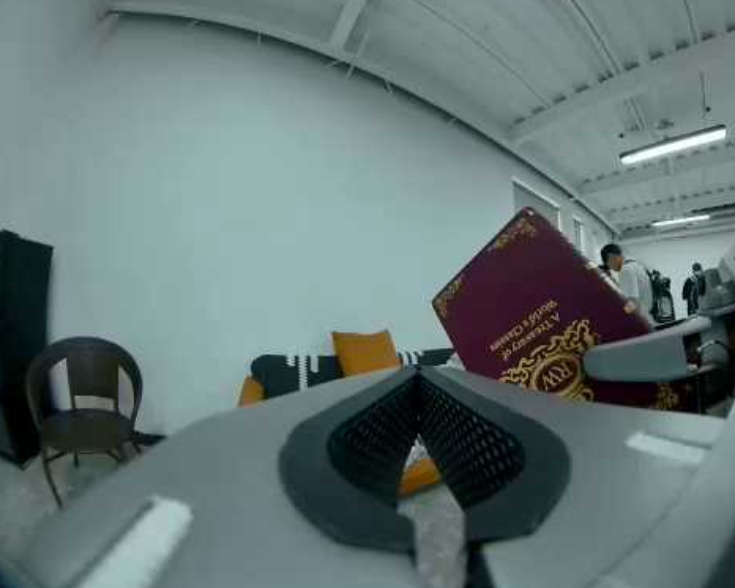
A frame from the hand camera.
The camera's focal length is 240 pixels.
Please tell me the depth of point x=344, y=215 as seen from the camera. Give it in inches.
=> 54.6
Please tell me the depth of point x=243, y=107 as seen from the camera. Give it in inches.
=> 43.6
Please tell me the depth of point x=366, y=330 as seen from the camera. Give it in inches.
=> 58.1
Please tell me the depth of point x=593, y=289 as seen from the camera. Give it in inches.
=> 5.4
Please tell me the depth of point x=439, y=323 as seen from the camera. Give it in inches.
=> 65.6
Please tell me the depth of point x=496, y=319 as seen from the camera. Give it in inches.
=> 8.3
